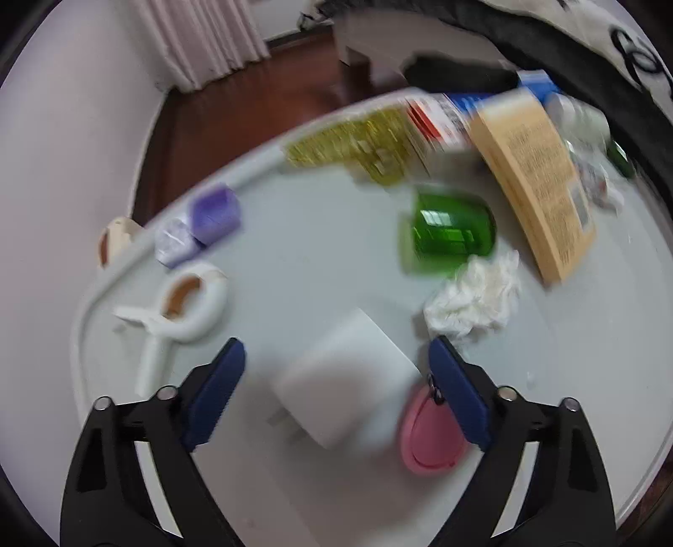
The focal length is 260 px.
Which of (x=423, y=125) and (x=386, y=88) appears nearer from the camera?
(x=423, y=125)

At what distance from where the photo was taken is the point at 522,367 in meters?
0.10

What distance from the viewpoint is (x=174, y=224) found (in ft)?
0.48

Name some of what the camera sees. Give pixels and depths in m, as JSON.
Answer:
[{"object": "white clip", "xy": [180, 311], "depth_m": 0.122}, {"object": "tissue", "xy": [474, 295], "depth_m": 0.100}, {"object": "white charger plug", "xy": [344, 378], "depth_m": 0.099}, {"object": "tan box", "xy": [538, 184], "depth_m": 0.105}, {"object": "green cap", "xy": [451, 229], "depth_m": 0.111}, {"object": "gold hair clip", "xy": [361, 143], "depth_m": 0.140}]

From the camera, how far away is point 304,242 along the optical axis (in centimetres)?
14.4

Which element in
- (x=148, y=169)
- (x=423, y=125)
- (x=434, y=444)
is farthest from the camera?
(x=148, y=169)

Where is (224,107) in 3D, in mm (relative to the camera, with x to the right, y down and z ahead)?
(-536, -784, 951)

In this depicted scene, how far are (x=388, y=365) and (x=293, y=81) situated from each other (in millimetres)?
1250

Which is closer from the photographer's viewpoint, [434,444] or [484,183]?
[434,444]

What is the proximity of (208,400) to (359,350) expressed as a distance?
62mm

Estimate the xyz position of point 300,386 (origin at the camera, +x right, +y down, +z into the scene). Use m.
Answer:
(-0.016, 0.047, 0.100)

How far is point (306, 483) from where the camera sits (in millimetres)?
96

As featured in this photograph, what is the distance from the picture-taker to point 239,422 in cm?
11.2

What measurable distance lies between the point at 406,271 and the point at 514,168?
8.0 cm

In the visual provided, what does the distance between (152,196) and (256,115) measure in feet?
1.68

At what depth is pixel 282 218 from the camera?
0.15 meters

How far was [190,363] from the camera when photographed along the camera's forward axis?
0.415ft

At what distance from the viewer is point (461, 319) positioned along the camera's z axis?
0.10 meters
